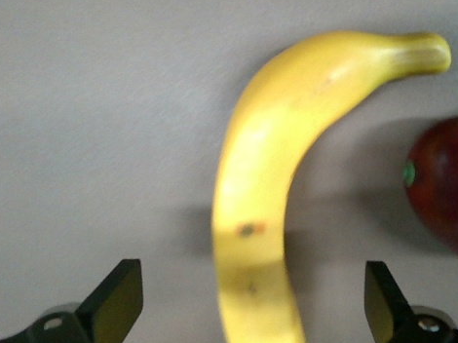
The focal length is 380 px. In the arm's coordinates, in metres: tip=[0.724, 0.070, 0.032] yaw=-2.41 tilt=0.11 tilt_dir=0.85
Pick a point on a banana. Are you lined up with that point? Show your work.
Banana: pixel (324, 75)
Spot straight below the gripper: (253, 281)
Error right in the image ≈ 0.031 m
Error up in the image ≈ 0.087 m
Image right, in the arm's axes = (cos(yaw), sin(yaw)) = (cos(-2.41), sin(-2.41)) = (-0.744, -0.668)
Image up, in the arm's axes = (-sin(yaw), cos(yaw)) = (0.668, -0.744)
Move = error right × image right + error up × image up = 0.031 × (-0.744, -0.668) + 0.087 × (0.668, -0.744) = (0.035, -0.085) m
New position = tip + move = (0.724, 0.070) + (0.035, -0.085) = (0.759, -0.015) m
Distance to move = √(0.035² + (-0.085)²) = 0.092 m
Lined up (within 0.02 m)? 0.092 ≥ 0.02, so no
